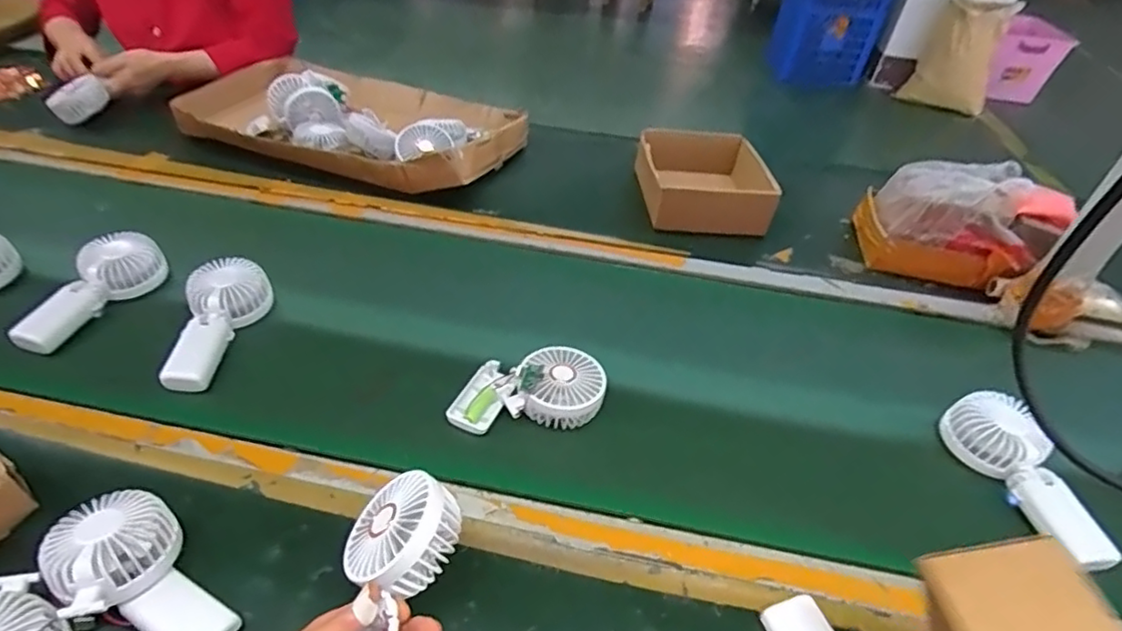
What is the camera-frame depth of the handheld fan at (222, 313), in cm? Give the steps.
Edge pixels: (257, 263), (161, 384)
True size across the view ≈ 16.6 cm
Apparent size = √((257 − 161)² + (384 − 263)²) = 154 px
Focal length ≈ 620 px
Distance from the camera = focal length × true size / apparent size = 620 × 16.6 / 154 = 66.8 cm
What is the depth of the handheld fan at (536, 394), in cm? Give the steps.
Edge pixels: (449, 405), (605, 395)
True size across the view ≈ 15.9 cm
Apparent size = √((605 − 449)² + (405 − 395)²) = 156 px
Distance from the camera = focal length × true size / apparent size = 620 × 15.9 / 156 = 63.2 cm
